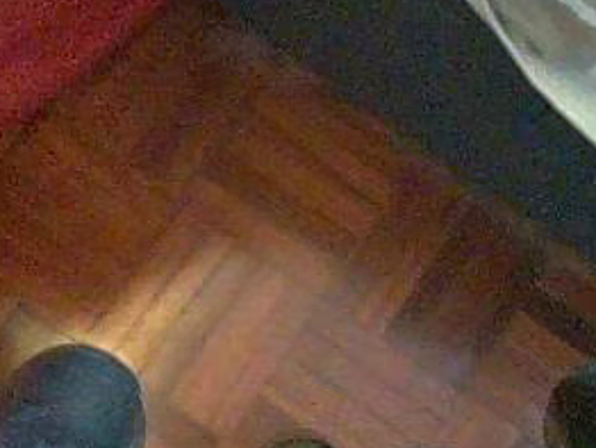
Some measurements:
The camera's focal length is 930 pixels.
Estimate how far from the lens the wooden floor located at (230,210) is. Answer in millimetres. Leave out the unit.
671
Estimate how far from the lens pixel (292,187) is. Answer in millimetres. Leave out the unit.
678
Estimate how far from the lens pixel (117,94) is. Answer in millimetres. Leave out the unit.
680
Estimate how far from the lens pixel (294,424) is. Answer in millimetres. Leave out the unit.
641
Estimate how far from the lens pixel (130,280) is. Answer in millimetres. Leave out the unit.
654
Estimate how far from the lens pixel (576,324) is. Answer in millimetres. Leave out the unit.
669
